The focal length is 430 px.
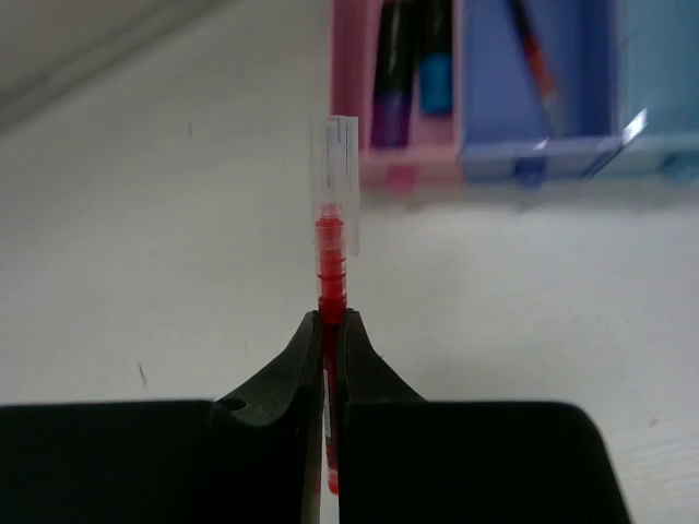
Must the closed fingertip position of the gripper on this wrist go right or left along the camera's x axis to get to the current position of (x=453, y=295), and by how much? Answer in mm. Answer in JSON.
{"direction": "right", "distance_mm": 73}

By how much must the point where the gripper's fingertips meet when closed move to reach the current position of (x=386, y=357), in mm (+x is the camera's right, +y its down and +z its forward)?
(29, 45, 151)

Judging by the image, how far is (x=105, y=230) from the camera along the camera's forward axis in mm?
374

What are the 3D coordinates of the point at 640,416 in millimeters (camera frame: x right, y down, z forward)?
(172, 90, 255)

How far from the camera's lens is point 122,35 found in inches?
14.84

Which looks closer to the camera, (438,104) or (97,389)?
(438,104)

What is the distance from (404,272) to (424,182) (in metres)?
0.062

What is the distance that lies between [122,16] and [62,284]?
0.804ft

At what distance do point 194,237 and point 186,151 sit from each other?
7.2cm

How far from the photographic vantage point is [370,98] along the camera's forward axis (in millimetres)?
294

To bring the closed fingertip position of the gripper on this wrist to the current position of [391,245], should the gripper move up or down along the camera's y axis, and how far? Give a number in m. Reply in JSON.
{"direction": "up", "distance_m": 0.033}

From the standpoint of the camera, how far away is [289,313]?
12.64 inches

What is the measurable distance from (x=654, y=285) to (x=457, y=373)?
0.130 meters

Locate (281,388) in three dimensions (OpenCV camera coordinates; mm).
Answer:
(-14, 24, 83)

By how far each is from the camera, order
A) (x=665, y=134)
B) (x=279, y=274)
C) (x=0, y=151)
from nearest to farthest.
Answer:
(x=665, y=134) < (x=279, y=274) < (x=0, y=151)

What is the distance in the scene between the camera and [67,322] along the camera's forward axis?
38.3 centimetres

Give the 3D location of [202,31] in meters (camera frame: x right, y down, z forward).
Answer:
(-0.122, -0.192, 0.351)

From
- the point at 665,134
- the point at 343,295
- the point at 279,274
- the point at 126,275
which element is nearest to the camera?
the point at 343,295

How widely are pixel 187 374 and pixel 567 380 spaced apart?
278mm

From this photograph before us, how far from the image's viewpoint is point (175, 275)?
35.1cm

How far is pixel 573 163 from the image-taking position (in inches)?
8.84

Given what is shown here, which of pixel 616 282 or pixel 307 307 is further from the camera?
pixel 307 307

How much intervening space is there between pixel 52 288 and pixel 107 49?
0.221 meters

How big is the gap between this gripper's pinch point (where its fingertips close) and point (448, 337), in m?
0.158

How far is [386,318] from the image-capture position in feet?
0.985

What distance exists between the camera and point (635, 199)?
0.259m

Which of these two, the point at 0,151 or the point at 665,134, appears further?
the point at 0,151
